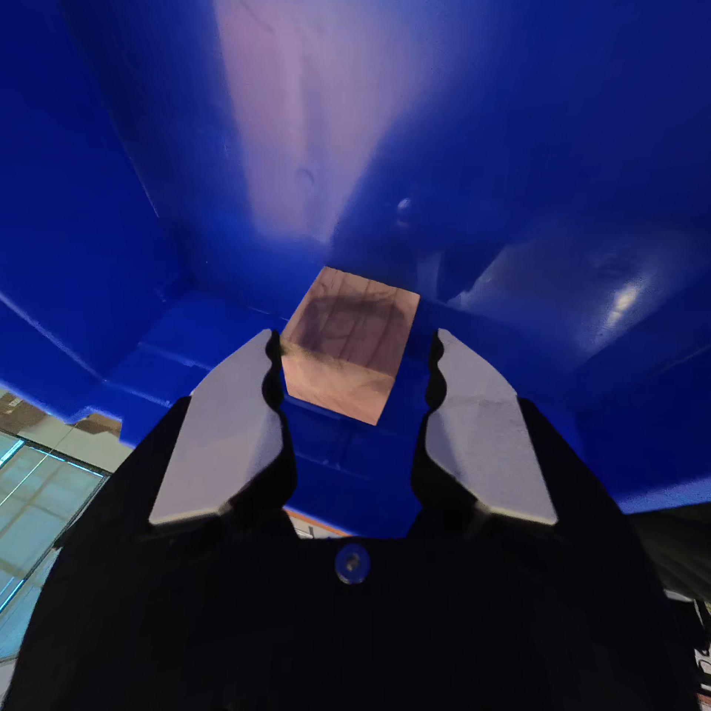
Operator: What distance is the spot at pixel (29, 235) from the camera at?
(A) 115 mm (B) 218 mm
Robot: (A)
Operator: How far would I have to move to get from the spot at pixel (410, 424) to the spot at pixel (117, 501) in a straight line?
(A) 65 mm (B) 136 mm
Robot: (B)
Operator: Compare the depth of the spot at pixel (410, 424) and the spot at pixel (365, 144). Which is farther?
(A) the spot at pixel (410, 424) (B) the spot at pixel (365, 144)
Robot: (A)
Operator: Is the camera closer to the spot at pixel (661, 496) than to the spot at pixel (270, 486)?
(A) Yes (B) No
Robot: (B)
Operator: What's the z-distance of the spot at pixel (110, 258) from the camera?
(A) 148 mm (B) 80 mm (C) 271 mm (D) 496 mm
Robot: (A)
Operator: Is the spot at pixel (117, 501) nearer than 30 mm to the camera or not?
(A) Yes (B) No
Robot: (B)
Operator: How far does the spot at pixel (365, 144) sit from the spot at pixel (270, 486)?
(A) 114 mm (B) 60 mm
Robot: (A)
